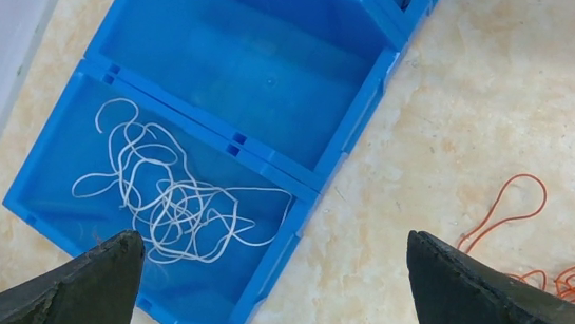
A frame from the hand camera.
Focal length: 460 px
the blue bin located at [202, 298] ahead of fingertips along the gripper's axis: 112 millimetres
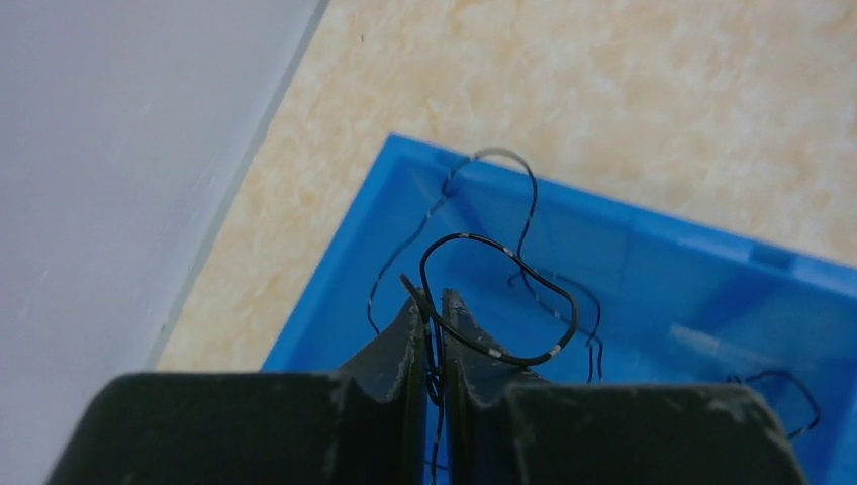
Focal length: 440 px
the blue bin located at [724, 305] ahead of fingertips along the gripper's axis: 21 millimetres
